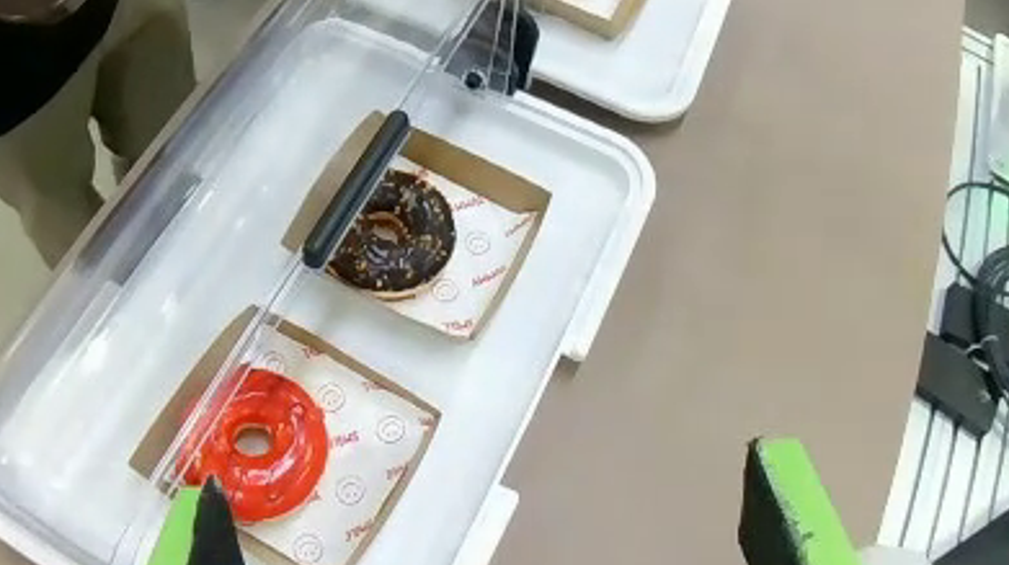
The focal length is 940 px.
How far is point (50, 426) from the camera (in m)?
0.564
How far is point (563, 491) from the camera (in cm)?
58.6
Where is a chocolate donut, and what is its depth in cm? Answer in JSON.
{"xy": [393, 248], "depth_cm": 65.9}
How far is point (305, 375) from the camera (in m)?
0.590
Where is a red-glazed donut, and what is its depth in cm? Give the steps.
Position in the image: (267, 486)
Edges: (214, 415), (315, 487)
Apparent size = sqrt((315 - 214)**2 + (487 - 415)**2) = 124 px
True size ~ 7.8 cm
Depth = focal length * true size / apparent size = 940 * 7.8 / 124 = 59.1 cm
